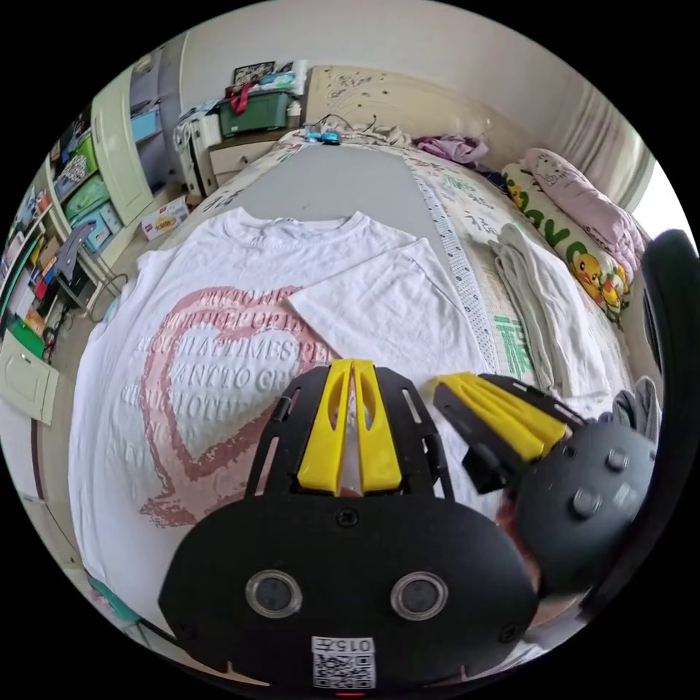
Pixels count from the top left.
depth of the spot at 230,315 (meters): 0.189
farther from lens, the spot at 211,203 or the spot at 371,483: spot at 211,203
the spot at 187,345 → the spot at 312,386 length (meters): 0.165
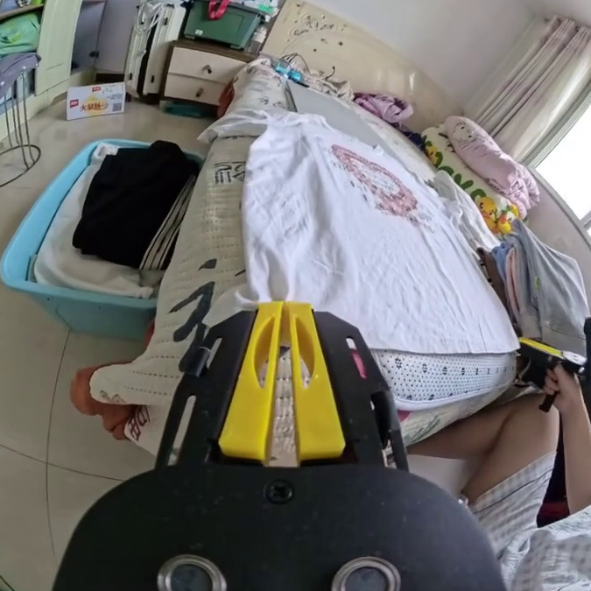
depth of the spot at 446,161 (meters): 1.256
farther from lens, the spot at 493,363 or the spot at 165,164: spot at 165,164
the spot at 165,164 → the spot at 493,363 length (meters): 0.757
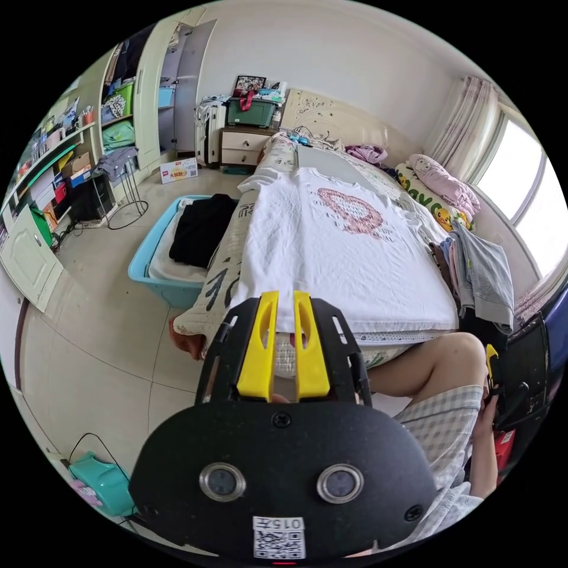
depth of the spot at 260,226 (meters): 0.302
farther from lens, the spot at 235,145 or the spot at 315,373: spot at 235,145
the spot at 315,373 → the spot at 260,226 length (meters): 0.289
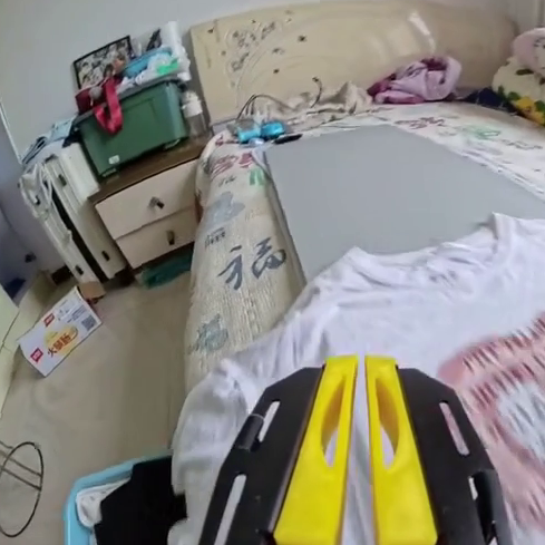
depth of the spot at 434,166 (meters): 0.573
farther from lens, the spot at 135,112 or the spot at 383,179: spot at 135,112
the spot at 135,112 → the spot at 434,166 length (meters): 1.206
